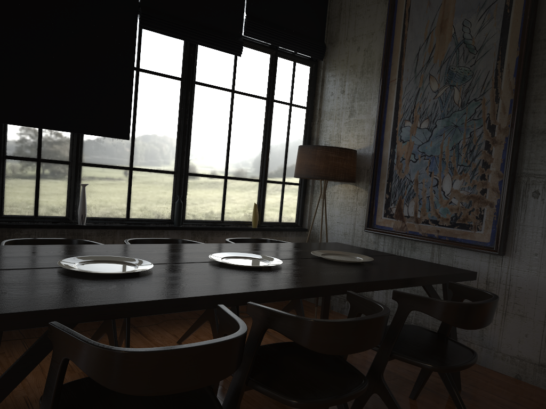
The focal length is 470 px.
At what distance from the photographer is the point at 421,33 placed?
514 centimetres

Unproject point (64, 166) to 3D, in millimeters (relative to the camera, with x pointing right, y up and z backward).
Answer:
(-2026, 514, -4598)

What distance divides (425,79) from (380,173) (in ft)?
3.71

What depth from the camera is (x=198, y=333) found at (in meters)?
4.78

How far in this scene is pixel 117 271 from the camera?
8.75 feet

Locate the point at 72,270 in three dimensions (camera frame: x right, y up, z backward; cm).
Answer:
(-111, -28, -261)

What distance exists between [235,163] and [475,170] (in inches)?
107

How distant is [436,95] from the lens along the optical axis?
4975mm

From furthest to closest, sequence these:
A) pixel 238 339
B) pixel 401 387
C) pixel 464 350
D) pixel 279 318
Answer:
pixel 401 387 → pixel 464 350 → pixel 279 318 → pixel 238 339

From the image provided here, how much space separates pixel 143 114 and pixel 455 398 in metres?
3.95

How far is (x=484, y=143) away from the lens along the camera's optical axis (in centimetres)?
455

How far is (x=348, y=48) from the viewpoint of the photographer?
6.05m

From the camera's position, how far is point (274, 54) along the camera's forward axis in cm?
595

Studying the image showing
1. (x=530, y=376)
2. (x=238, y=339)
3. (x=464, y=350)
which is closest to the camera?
(x=238, y=339)

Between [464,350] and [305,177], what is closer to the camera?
[464,350]

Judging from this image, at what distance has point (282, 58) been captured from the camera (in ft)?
19.9

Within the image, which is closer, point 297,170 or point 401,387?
point 401,387

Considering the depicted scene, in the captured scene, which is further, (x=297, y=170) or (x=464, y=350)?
(x=297, y=170)

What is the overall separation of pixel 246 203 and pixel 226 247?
2000 millimetres

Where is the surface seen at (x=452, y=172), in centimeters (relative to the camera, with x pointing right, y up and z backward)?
(183, 48, -480)

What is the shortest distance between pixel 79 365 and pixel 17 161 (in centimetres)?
336

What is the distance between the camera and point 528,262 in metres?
4.27

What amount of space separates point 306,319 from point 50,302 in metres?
1.09
